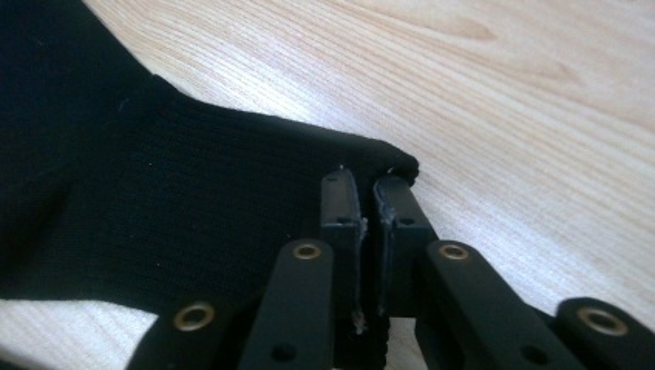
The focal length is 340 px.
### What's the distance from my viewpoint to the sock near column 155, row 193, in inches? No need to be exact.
4

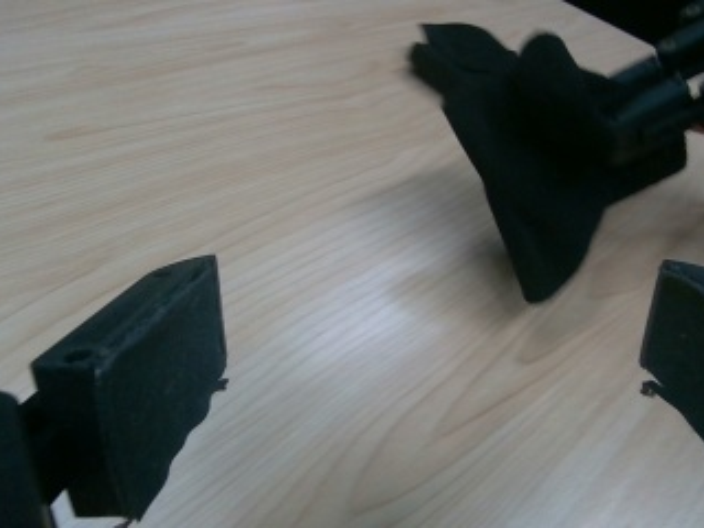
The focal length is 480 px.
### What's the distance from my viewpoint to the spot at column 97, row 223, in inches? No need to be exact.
8

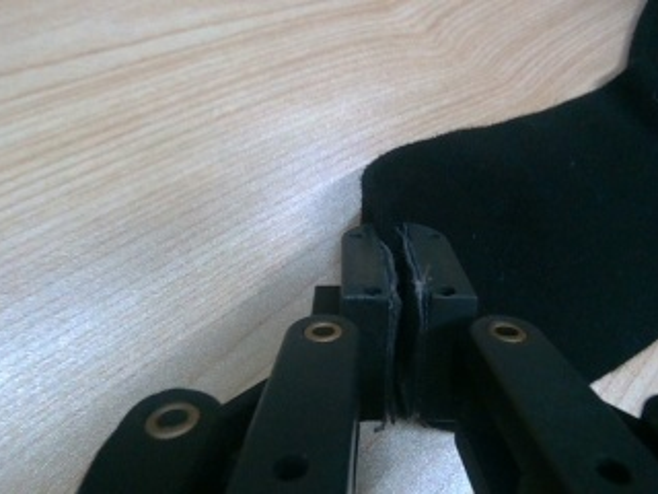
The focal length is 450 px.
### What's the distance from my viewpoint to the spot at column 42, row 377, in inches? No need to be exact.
4

